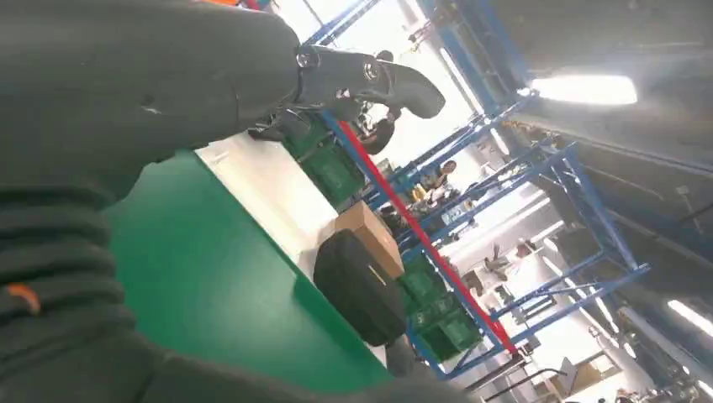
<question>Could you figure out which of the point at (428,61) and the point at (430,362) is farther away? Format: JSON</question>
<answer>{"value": "point at (428,61)"}</answer>
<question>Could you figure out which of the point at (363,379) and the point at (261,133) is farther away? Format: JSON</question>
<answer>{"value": "point at (261,133)"}</answer>
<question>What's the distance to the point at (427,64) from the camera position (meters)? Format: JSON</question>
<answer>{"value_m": 3.83}</answer>
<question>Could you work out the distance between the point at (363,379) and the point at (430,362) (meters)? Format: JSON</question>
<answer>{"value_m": 2.09}</answer>
